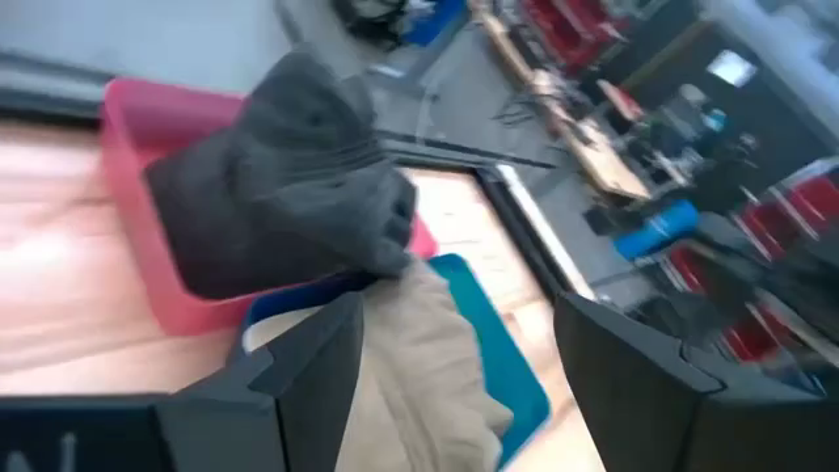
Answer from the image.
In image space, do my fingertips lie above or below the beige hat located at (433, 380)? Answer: above
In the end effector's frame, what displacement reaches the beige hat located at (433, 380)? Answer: 0.4 centimetres left, 11.3 centimetres down and 11.7 centimetres forward
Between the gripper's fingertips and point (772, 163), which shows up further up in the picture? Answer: point (772, 163)
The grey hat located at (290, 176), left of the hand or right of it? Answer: left
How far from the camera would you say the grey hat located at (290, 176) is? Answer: approximately 30.0 centimetres
